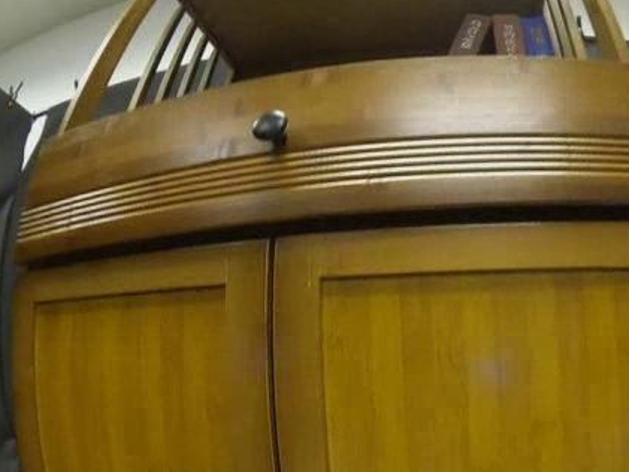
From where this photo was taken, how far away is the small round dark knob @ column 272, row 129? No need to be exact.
0.35m.
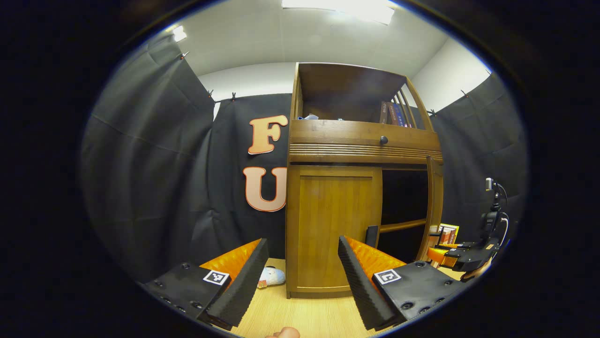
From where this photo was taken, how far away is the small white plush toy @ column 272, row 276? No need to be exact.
0.49m.
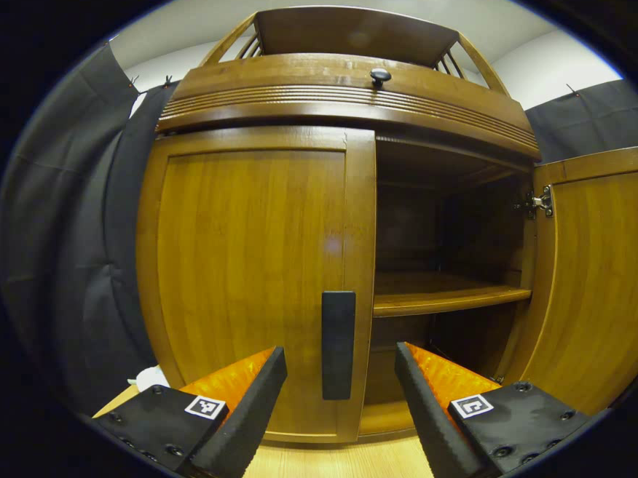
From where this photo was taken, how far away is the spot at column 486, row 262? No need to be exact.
0.35m.
